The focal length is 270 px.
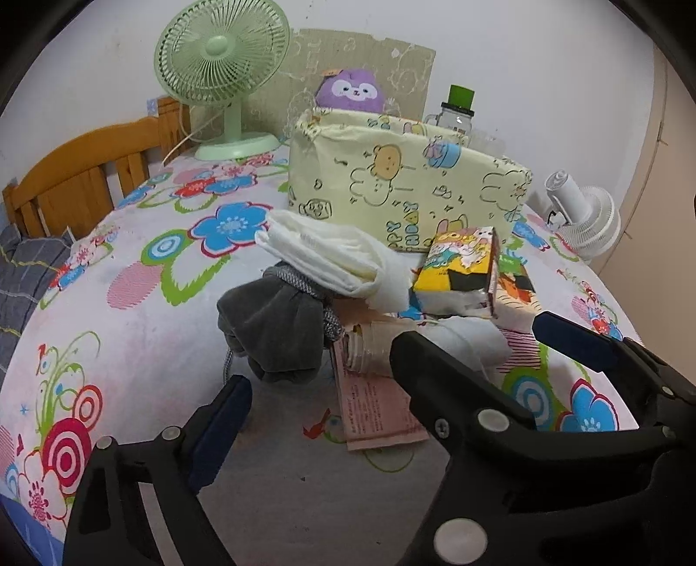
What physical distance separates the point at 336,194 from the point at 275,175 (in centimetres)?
21.4

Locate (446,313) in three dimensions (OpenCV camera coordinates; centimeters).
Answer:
(6.1, 0.6, 16.2)

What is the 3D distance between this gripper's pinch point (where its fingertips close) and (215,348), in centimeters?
7.7

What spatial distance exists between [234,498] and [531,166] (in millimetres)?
974

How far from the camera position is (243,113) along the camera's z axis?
46.2 cm

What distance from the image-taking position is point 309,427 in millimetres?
115

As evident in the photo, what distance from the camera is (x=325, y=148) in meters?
0.14

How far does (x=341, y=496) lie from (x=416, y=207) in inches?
7.41

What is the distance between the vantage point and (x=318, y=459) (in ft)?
0.34

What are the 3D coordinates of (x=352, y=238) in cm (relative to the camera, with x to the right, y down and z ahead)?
(0.1, -2.7, 10.9)

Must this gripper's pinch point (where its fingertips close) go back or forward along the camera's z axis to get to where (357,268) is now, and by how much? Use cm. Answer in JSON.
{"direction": "back", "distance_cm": 2.4}

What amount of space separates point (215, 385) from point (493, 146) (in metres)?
0.28

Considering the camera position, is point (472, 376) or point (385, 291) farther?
point (385, 291)

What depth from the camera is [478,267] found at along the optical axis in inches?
6.03

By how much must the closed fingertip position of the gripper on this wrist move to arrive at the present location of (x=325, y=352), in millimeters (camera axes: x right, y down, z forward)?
(-14, -9, 14)

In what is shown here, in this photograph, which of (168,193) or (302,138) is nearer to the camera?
(302,138)

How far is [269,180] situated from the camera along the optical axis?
313mm

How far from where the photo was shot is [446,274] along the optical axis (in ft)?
0.52

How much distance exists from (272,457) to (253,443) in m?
0.01

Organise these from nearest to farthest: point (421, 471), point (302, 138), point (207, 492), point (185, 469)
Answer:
point (185, 469), point (207, 492), point (421, 471), point (302, 138)

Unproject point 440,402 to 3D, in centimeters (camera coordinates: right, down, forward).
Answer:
(2.3, 2.4, 6.2)

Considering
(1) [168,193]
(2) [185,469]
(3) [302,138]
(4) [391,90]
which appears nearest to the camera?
(2) [185,469]

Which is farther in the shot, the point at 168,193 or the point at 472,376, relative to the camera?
the point at 168,193

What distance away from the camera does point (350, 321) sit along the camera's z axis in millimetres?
133

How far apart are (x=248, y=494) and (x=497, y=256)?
0.20m

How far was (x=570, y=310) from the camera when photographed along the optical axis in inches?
7.98

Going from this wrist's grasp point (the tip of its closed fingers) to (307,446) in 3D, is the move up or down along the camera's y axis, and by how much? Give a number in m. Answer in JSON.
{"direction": "down", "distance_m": 0.030}
